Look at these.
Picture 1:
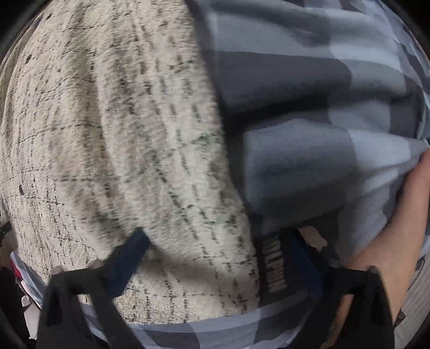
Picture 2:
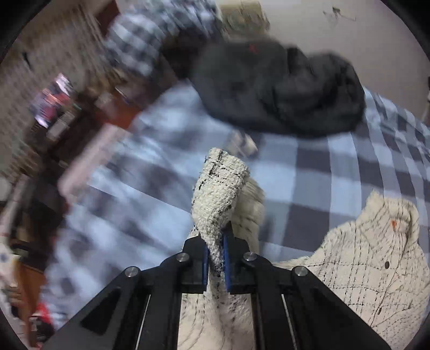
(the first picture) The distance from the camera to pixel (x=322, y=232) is 108 mm.
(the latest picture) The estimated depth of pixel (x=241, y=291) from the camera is 64 mm.
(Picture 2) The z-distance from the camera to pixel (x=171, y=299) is 50 mm.
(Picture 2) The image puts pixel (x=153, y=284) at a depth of 58 mm.
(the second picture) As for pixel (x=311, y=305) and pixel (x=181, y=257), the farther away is pixel (x=181, y=257).
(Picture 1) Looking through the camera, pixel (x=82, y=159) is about 88 mm away.
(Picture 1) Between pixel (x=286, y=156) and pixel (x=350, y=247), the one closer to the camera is pixel (x=286, y=156).
